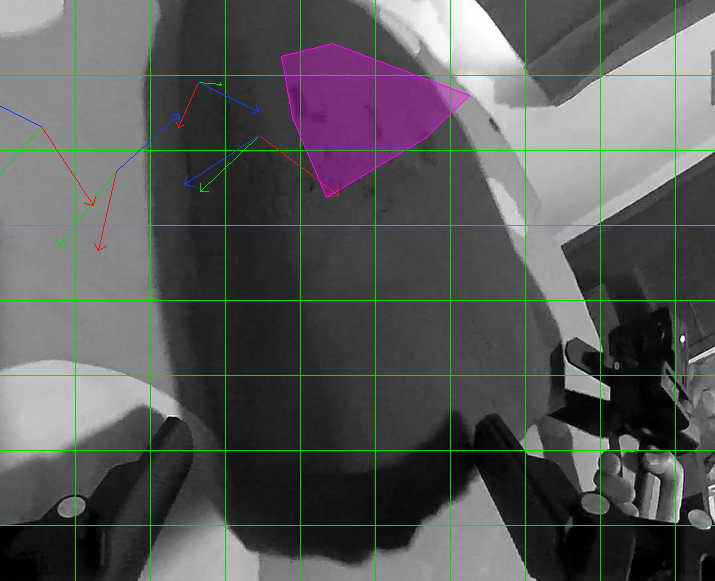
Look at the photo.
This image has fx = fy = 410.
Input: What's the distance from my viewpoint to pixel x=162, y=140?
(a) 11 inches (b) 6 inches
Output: (b)
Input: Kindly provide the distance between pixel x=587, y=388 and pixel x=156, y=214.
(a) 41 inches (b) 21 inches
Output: (b)
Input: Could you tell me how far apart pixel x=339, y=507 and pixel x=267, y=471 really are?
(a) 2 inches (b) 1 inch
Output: (b)
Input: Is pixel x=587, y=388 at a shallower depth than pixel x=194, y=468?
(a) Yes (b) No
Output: (b)
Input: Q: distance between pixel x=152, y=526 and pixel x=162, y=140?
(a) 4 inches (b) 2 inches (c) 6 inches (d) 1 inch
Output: (c)
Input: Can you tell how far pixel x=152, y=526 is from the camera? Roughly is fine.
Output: 3 inches
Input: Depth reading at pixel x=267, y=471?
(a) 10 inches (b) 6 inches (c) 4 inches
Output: (c)
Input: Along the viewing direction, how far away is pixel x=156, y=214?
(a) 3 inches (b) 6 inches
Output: (b)
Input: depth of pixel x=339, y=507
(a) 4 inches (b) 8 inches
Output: (a)
